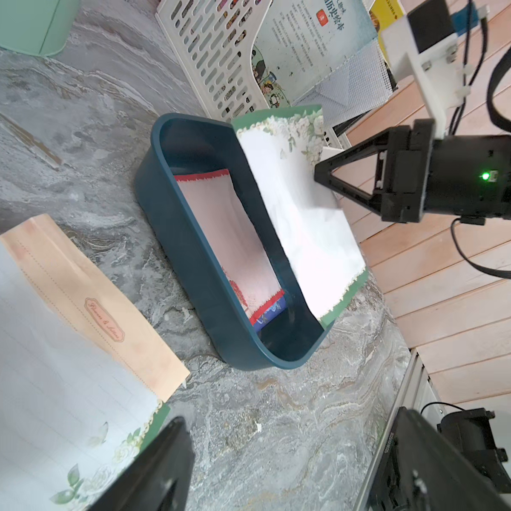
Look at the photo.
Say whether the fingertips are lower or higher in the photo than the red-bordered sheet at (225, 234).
The fingertips are lower in the photo.

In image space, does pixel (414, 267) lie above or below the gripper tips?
Pixel (414, 267) appears above the gripper tips in the camera image.

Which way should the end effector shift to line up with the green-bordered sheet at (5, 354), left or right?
The answer is left.

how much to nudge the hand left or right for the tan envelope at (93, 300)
Estimate: 13.0 cm left.

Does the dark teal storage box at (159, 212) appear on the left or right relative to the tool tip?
It's left for the dark teal storage box at (159, 212).

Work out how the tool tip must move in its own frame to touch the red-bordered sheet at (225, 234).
The fingertips will meet the red-bordered sheet at (225, 234) after a gripper-frame move of 8.1 cm left, 3.6 cm down and 24.5 cm forward.

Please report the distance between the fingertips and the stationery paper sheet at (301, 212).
That's about 17.8 cm.

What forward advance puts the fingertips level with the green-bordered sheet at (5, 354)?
The green-bordered sheet at (5, 354): 4.7 cm.

